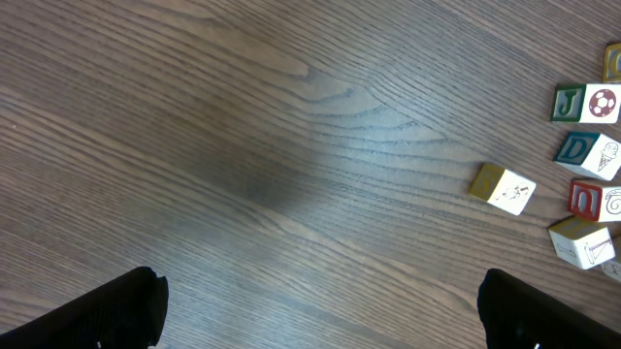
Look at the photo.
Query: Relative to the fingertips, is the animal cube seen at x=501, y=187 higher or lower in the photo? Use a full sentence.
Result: In the photo, the animal cube seen at x=501, y=187 appears higher than the fingertips.
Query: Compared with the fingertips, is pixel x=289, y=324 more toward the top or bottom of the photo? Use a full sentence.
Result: Pixel x=289, y=324 is nearer the bottom of the photo than the fingertips.
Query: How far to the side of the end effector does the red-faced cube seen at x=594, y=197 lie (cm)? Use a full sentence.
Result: Lining my fingers up with the red-faced cube seen at x=594, y=197 takes a sideways move of 24.0 cm to the right.
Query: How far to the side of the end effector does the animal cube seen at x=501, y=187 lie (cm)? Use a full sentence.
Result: Lining my fingers up with the animal cube seen at x=501, y=187 takes a sideways move of 15.2 cm to the right.
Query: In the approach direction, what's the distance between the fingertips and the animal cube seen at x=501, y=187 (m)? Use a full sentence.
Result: The gripper's remaining advance to be level with the animal cube seen at x=501, y=187 is 0.150 m.
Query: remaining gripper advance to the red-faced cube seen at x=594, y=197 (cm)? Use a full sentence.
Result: Depth-wise, along the approach, the red-faced cube seen at x=594, y=197 lies in front of the fingers by 15.9 cm.
